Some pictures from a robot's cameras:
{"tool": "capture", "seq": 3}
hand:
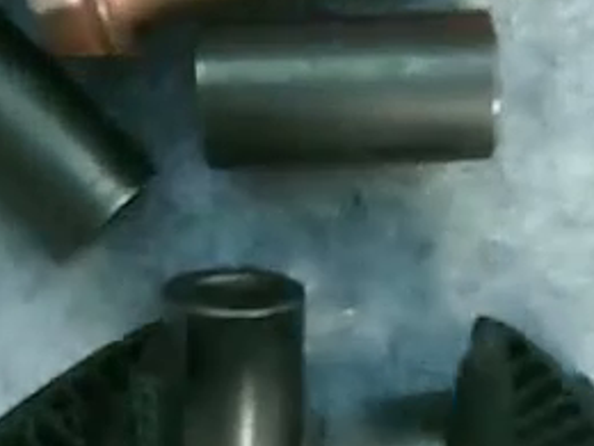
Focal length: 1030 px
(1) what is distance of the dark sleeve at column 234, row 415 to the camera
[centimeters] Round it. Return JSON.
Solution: {"value_cm": 11}
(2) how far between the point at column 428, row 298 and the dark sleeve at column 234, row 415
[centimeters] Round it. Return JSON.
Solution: {"value_cm": 3}
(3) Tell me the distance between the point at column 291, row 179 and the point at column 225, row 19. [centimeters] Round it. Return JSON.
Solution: {"value_cm": 2}
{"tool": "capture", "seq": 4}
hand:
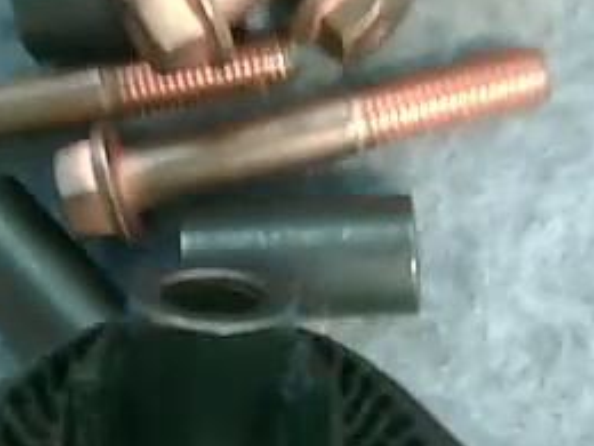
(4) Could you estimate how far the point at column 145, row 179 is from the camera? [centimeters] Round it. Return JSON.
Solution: {"value_cm": 15}
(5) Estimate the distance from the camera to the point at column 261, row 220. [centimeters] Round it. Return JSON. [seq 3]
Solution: {"value_cm": 13}
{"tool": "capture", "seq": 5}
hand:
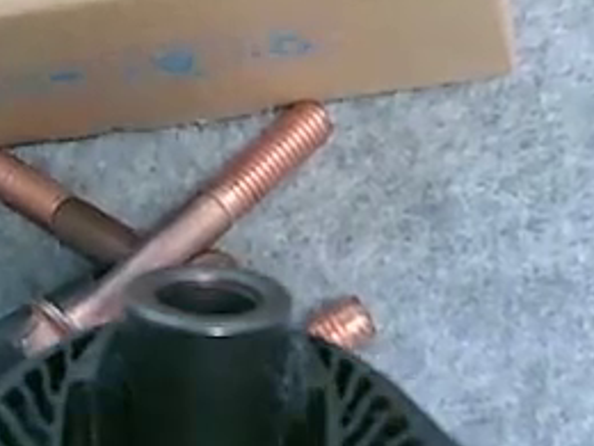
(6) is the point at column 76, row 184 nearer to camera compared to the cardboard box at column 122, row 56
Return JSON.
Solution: {"value": false}
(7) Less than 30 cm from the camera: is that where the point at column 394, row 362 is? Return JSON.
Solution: {"value": true}
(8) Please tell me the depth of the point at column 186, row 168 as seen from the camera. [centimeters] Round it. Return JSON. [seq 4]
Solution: {"value_cm": 15}
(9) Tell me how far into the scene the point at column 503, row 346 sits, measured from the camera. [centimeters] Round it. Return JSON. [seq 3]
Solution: {"value_cm": 12}
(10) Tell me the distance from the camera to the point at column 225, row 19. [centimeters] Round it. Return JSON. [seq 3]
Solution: {"value_cm": 13}
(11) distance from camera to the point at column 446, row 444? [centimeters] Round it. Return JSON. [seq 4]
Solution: {"value_cm": 10}
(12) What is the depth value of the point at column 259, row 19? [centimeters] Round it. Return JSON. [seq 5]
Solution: {"value_cm": 18}
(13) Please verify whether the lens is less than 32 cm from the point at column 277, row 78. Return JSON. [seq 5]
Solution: {"value": true}
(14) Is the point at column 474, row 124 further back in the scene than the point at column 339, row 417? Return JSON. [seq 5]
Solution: {"value": true}
